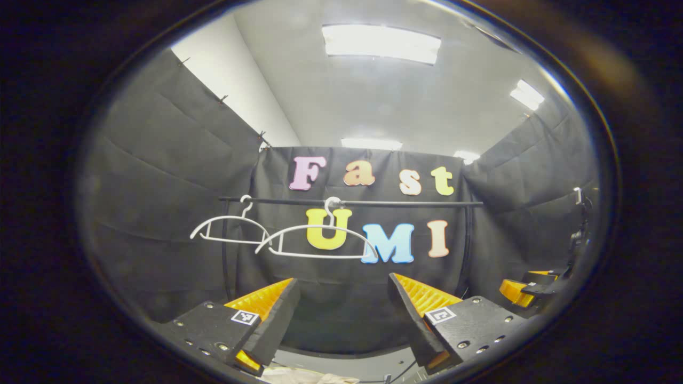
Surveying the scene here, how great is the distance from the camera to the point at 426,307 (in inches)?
2.91

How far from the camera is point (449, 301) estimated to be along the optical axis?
2.79 inches

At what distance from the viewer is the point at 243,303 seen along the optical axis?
0.075m

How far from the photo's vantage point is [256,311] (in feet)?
0.235

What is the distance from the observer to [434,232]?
0.338m

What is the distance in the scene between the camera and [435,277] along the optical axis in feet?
1.013
